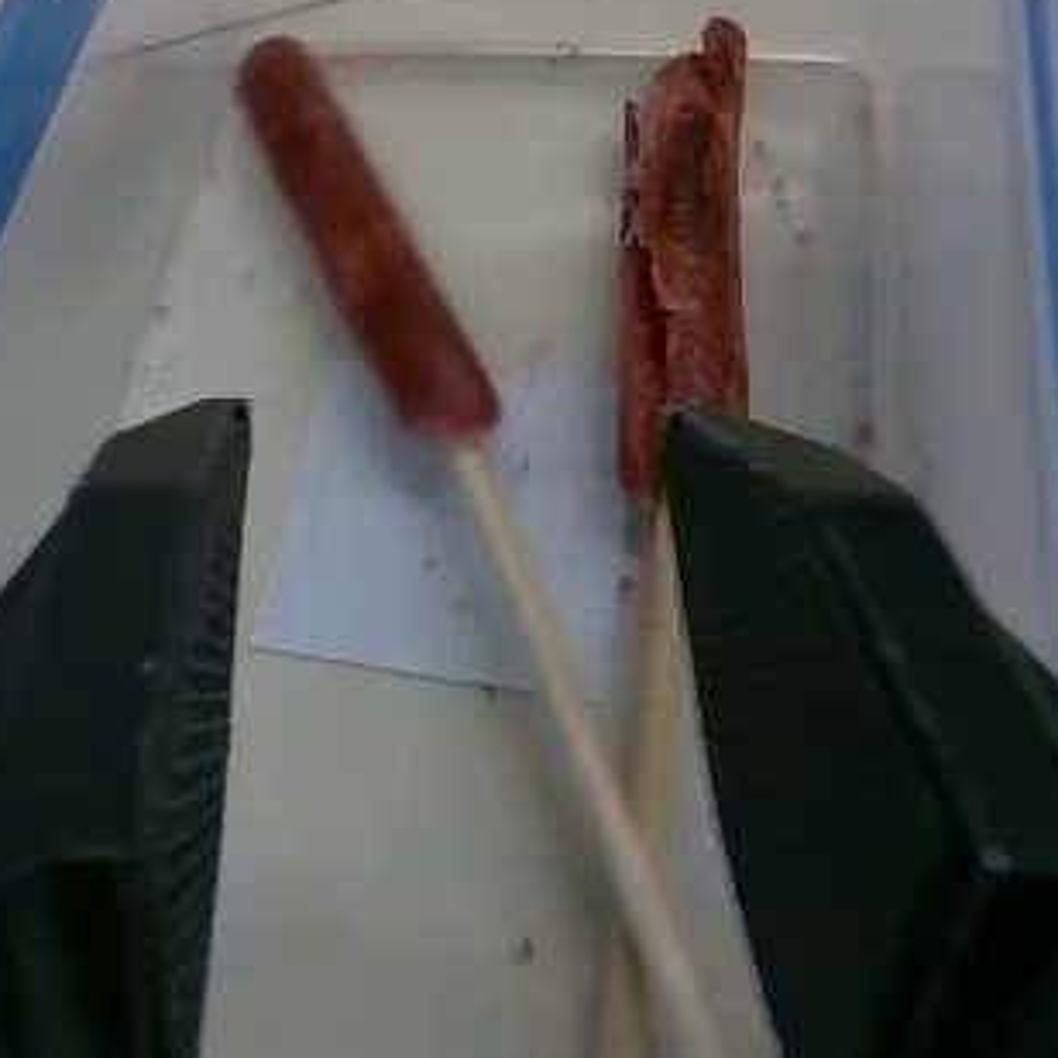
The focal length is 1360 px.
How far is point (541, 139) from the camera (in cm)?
24.3
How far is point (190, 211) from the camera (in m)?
0.247
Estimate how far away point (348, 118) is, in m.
0.256
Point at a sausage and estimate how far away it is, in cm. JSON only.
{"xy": [383, 290], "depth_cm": 21.4}
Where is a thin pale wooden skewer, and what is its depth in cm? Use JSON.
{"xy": [513, 558], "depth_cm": 19.1}
